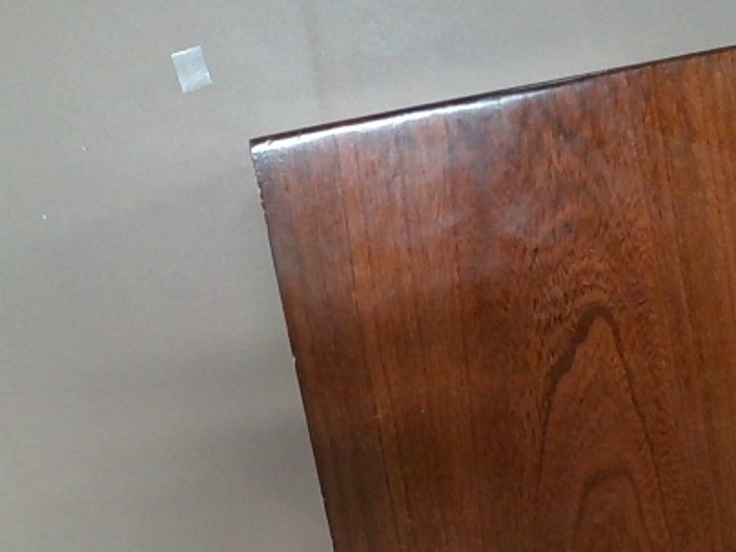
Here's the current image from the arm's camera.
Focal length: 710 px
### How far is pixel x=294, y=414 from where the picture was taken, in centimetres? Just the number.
58.2

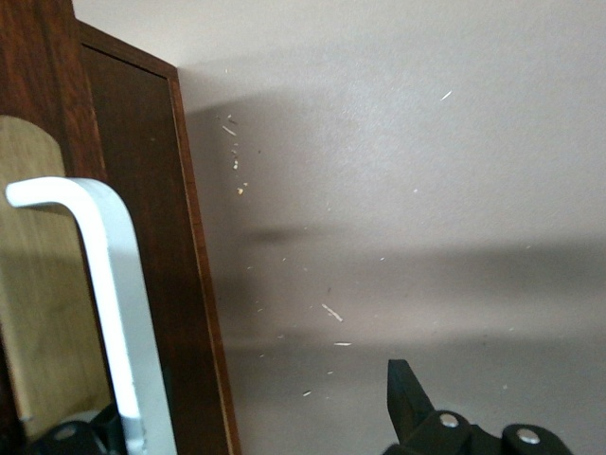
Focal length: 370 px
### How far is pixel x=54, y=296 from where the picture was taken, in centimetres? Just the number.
12.3

